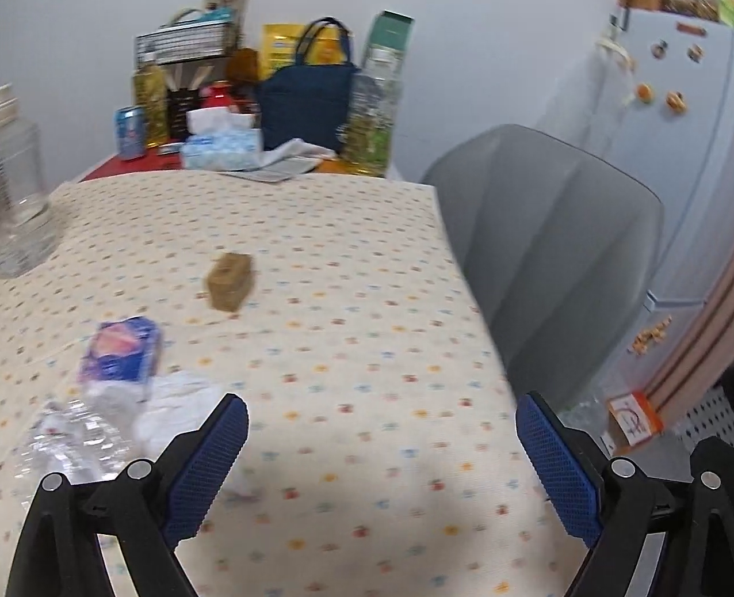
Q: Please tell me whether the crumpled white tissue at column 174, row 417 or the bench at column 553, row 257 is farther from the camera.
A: The bench.
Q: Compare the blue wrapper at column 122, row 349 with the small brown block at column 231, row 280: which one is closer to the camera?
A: The blue wrapper.
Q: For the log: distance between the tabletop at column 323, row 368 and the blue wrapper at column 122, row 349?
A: About 15.6 centimetres.
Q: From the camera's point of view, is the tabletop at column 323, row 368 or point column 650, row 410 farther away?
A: Point column 650, row 410.
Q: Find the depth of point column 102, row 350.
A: About 20.6 centimetres.
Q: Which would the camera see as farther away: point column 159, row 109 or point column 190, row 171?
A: Point column 159, row 109.
